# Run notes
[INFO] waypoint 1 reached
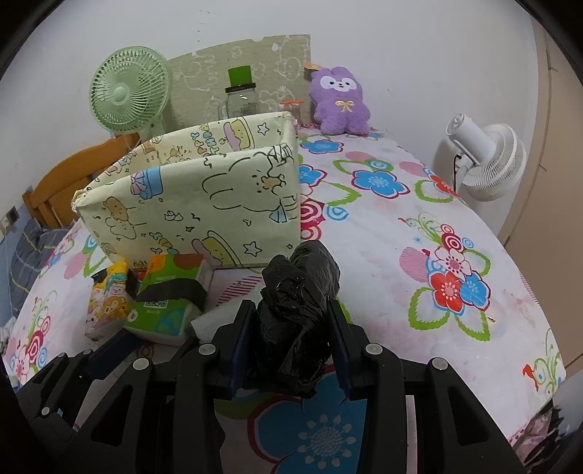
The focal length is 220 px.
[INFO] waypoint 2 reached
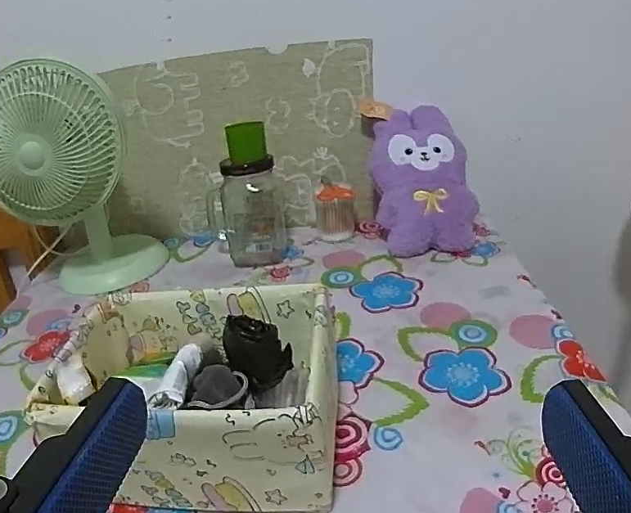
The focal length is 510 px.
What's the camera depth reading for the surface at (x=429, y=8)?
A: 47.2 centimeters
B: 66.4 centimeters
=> B
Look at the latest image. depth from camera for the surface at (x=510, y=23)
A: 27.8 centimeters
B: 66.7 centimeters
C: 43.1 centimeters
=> B
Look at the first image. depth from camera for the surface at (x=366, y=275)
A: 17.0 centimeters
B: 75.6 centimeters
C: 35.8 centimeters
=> A
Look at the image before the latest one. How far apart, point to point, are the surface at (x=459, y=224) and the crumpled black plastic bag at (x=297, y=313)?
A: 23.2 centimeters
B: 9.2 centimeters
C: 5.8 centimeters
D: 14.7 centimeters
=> A
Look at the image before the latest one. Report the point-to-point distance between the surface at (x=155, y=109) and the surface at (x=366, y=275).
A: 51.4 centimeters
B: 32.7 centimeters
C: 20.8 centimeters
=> A
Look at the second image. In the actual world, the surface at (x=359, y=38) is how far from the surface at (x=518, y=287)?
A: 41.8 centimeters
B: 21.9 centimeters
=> A
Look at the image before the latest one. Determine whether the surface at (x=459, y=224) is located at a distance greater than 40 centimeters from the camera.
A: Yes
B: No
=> B
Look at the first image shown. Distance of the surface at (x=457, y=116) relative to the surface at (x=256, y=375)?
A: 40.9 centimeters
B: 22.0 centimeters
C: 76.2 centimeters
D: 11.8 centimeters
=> C
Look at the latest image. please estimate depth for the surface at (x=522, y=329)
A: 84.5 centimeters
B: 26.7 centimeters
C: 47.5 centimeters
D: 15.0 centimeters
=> C
